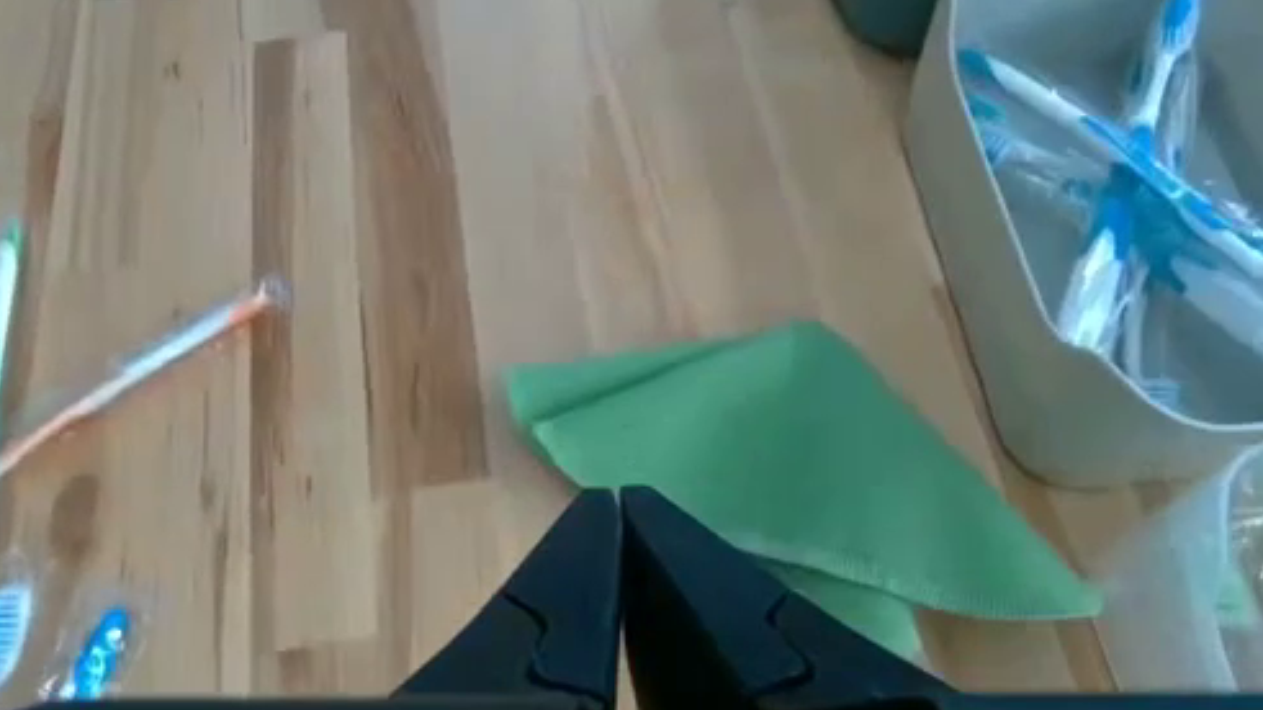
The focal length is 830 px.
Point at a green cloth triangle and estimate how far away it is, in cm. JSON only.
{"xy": [752, 423], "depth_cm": 29.3}
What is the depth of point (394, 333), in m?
0.324
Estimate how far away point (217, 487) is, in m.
0.301
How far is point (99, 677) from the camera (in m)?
0.273
